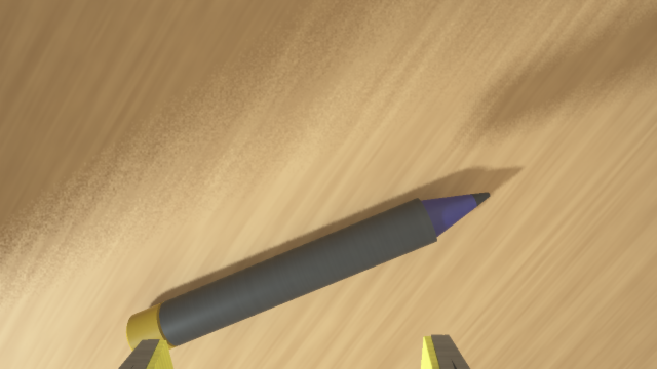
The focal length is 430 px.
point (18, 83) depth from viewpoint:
0.134 meters
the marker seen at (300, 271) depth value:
0.141 meters
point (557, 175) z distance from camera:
0.154 meters
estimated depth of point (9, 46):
0.131 meters
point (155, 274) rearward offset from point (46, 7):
0.025 meters
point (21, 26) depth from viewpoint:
0.130 meters
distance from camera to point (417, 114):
0.145 meters
